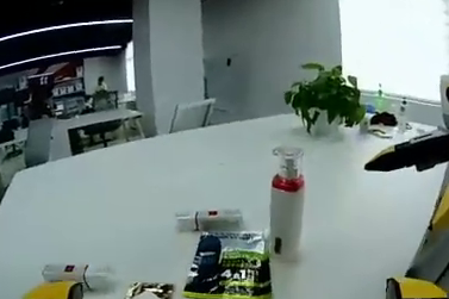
which one is more distant the bottle at pixel x=287, y=195 or the potted plant at pixel x=326, y=94
=> It's the potted plant.
Does a 3 inches opening suffice to grasp the bottle at pixel x=287, y=195 across its width? Answer yes or no.
=> yes
dist the bottle at pixel x=287, y=195 to the potted plant at pixel x=326, y=94?
=> It's about 33 inches.
